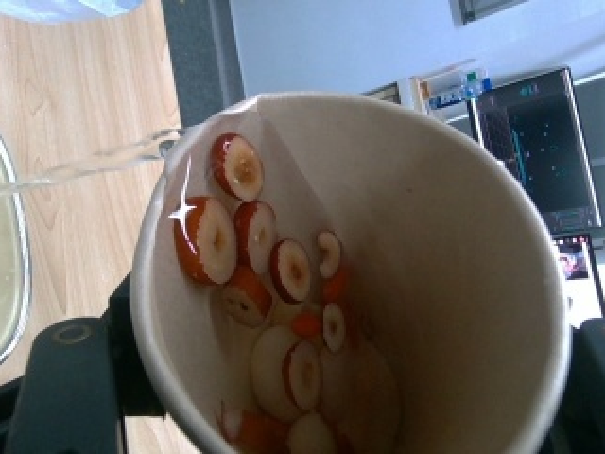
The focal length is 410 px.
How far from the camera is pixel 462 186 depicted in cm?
9.1

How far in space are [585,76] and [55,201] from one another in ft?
6.527

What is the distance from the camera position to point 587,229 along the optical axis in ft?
4.980

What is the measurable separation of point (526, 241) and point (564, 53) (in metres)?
1.685

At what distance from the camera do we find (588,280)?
148.0cm

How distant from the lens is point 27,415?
0.050 metres

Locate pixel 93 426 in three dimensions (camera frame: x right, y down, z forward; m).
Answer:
(-0.026, 0.025, 0.049)

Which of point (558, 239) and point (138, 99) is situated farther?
point (558, 239)

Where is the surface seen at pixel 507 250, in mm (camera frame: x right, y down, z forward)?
(40, 5, 82)

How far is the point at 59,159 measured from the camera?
0.352 m

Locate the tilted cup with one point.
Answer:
[358,275]

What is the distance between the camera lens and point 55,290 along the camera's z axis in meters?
0.331

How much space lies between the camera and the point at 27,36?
13.58 inches

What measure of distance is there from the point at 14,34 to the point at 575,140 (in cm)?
171.7

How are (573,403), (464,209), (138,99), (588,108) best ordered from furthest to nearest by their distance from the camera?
(588,108), (138,99), (464,209), (573,403)

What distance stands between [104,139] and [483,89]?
141.2 cm

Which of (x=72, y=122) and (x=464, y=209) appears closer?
(x=464, y=209)

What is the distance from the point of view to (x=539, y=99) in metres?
1.566
